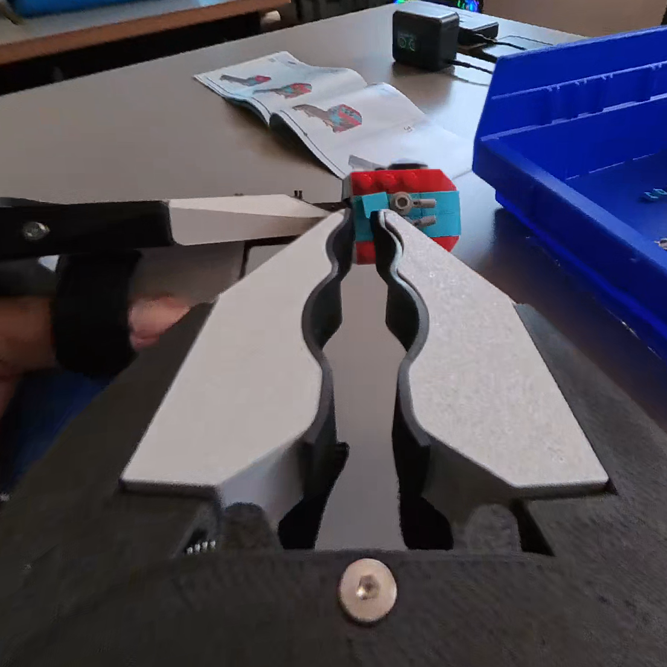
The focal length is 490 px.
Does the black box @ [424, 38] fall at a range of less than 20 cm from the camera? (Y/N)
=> N
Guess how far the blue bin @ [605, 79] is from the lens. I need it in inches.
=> The camera is 11.9 in from the blue bin @ [605, 79].
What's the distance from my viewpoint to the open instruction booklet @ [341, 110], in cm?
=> Maybe 43.4 cm.
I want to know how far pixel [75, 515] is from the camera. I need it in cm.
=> It's 6.7 cm away.
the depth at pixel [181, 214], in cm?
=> Estimated at 16.0 cm.
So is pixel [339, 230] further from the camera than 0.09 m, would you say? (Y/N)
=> Y
